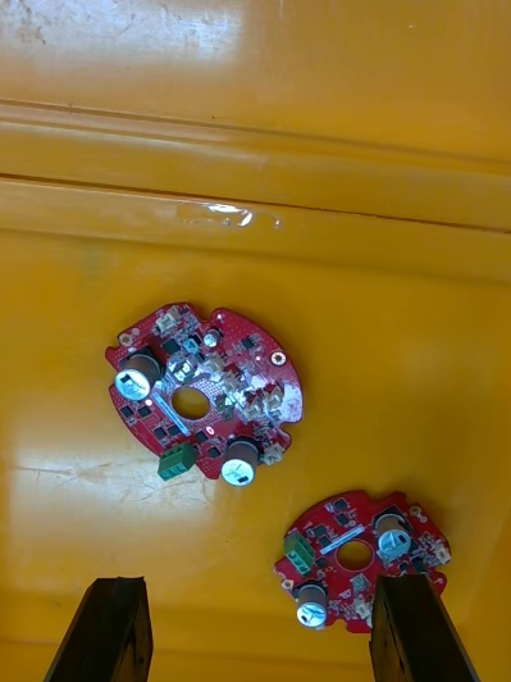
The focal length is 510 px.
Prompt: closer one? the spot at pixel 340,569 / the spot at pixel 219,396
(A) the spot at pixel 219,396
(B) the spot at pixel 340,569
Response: A

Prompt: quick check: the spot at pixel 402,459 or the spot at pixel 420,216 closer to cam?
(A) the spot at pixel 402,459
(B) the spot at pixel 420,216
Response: B

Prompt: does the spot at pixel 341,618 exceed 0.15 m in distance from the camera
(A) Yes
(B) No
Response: A

